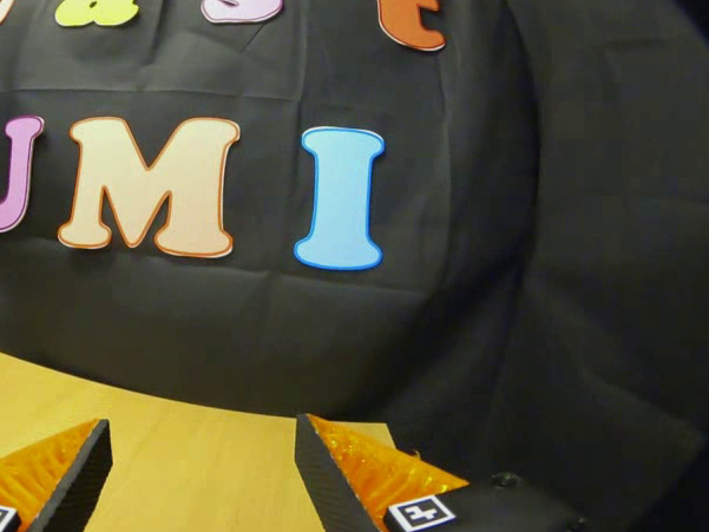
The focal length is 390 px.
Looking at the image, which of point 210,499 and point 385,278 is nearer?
point 210,499

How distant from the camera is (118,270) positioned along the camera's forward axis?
0.64m

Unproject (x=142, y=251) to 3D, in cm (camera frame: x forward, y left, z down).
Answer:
(64.8, 39.2, -3.4)

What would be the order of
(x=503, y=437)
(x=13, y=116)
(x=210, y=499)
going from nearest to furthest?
1. (x=210, y=499)
2. (x=13, y=116)
3. (x=503, y=437)

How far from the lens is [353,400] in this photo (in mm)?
786

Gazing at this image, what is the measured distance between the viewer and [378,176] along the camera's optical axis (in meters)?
0.72

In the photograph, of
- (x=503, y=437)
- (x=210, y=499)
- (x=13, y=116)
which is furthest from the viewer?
(x=503, y=437)

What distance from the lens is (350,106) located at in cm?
70.1

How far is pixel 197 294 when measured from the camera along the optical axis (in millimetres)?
678

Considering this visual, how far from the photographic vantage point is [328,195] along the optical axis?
0.70 meters

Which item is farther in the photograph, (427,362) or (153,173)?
(427,362)

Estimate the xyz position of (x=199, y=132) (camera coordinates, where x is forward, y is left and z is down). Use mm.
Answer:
(643, 266, -287)

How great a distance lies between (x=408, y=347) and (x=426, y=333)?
0.158 feet

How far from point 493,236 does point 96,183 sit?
80.6cm

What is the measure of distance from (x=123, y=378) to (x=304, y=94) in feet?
2.49

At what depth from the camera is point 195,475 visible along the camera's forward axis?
1.596 ft

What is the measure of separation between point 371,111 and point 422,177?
0.17 m

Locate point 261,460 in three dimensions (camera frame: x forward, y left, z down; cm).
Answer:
(57.8, 13.1, 37.7)

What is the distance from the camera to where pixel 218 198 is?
0.67 m

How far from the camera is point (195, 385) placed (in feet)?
2.33

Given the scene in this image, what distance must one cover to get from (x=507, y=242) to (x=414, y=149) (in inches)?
11.36

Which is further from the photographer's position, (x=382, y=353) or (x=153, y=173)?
(x=382, y=353)

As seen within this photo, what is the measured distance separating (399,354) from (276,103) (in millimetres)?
599
